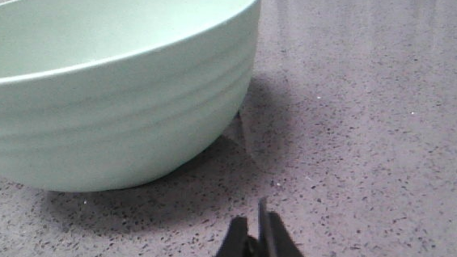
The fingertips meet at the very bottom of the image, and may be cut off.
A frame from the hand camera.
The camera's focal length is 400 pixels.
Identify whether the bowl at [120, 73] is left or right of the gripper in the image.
Left
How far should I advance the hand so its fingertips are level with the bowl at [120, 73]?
2.2 inches
